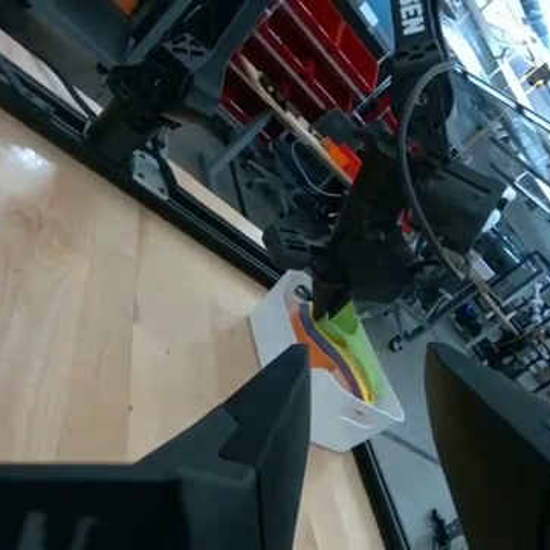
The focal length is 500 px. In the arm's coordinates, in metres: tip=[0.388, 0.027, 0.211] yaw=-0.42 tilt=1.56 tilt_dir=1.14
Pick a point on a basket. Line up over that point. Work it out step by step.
Basket: at (332, 381)
Spot straight below the gripper: below the image
Gap right in the image ≈ 0.143 m
Gap up in the image ≈ 0.304 m
Image right, in the arm's axes = (cos(yaw), sin(yaw)) = (cos(-0.42), sin(-0.42)) = (0.913, -0.408)
Image up, in the arm's axes = (-sin(yaw), cos(yaw)) = (0.408, 0.913)
Move = gap right × image right + gap up × image up = 0.143 × (0.913, -0.408) + 0.304 × (0.408, 0.913) = (0.255, 0.219) m
Goal = tip + move = (0.388, 0.027) + (0.255, 0.219) = (0.643, 0.246) m
Distance to move = √(0.255² + 0.219²) = 0.336 m
Lined up to begin with (within 0.02 m)? 0.336 ≥ 0.02, so no
